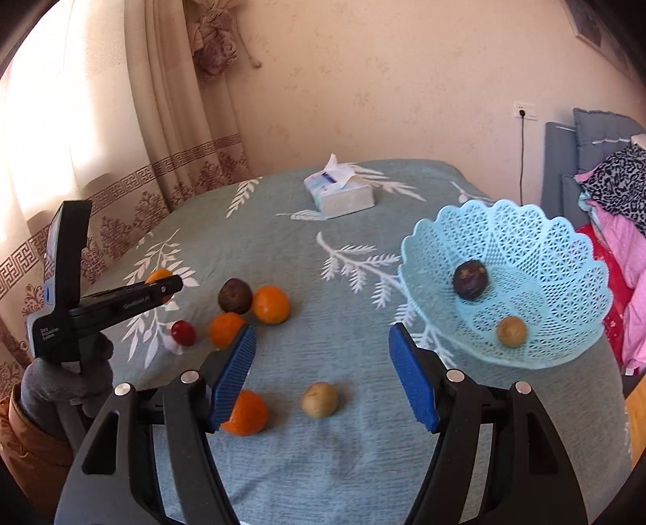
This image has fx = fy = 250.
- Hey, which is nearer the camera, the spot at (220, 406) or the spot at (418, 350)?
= spot at (220, 406)
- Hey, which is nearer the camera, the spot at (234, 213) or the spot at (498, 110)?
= spot at (234, 213)
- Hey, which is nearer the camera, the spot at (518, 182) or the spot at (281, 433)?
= spot at (281, 433)
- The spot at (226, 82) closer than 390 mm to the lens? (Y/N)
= N
